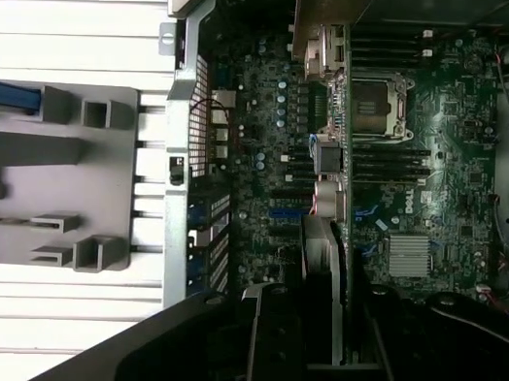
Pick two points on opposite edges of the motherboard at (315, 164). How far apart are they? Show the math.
Actual size ≈ 29.9 cm
Edges: (217, 164), (493, 164)
Apparent size = 493 - 217 = 276 px
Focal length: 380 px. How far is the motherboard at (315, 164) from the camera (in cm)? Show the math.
Distance = focal length × actual size / apparent size = 380 × 29.9 / 276 = 41.2 cm
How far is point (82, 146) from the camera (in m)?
0.428
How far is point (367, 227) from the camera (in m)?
0.414
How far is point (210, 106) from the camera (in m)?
0.384
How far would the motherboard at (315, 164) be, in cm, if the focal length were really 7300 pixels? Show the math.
Distance = focal length × actual size / apparent size = 7300 × 29.9 / 276 = 790.8 cm
